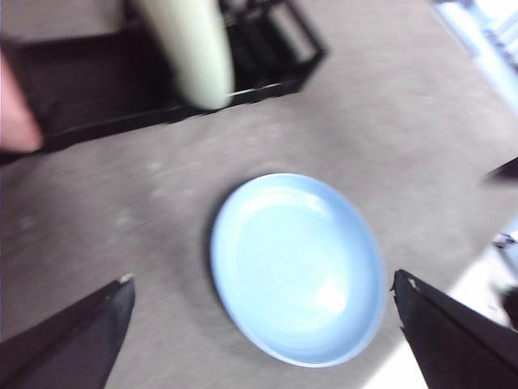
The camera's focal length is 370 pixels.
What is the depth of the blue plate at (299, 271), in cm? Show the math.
Actual size ≈ 19.9 cm
Edge pixels: (252, 180), (343, 362)
Apparent size = √((343 - 252)² + (362 - 180)²) = 203 px
Distance = focal length × actual size / apparent size = 370 × 19.9 / 203 = 36.3 cm
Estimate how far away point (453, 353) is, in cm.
8.9
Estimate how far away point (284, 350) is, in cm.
34.1
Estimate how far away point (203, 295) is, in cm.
34.9
